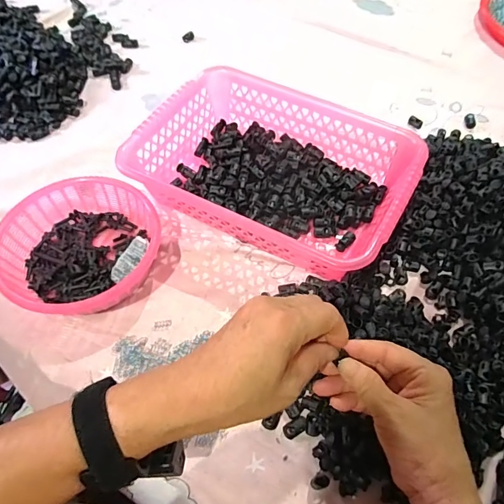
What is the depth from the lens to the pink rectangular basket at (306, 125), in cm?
50.2
